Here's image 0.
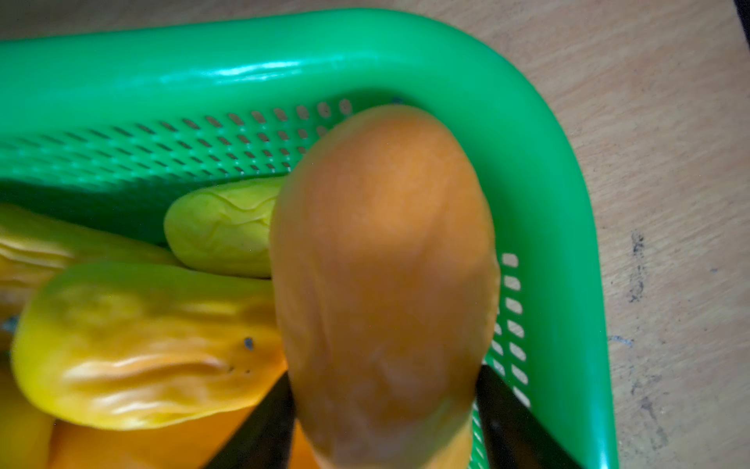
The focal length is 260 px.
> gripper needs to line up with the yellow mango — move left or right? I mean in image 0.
left
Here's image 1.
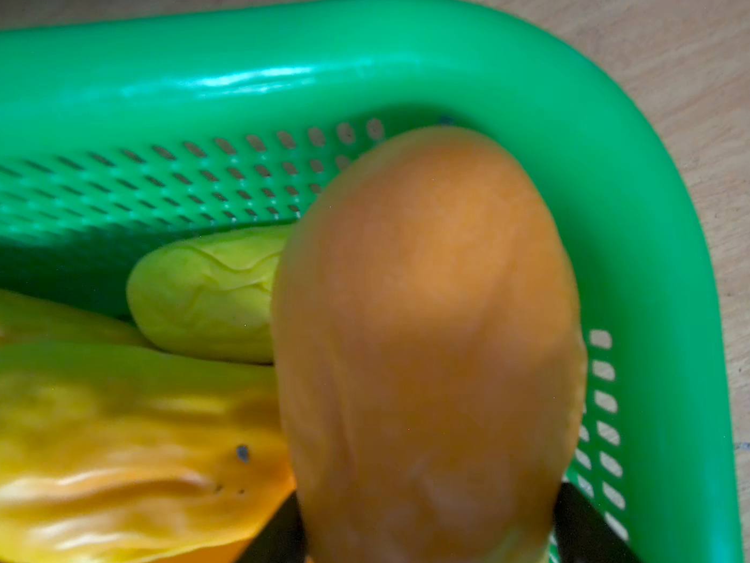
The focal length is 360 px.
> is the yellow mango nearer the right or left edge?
left
